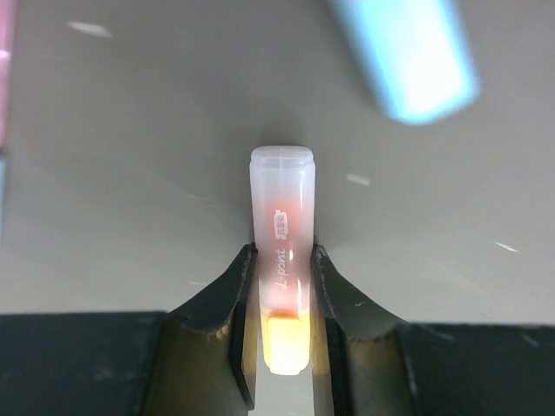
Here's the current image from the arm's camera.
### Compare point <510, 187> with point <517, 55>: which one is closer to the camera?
Point <517, 55>

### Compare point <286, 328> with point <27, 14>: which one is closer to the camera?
Point <27, 14>

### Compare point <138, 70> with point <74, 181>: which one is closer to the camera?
Point <138, 70>

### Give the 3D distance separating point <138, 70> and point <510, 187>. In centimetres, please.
14.4 centimetres

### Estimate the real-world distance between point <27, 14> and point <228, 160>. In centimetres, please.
8.1 centimetres

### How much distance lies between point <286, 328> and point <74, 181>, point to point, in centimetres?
11.4 centimetres

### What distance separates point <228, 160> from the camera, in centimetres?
13.5 centimetres

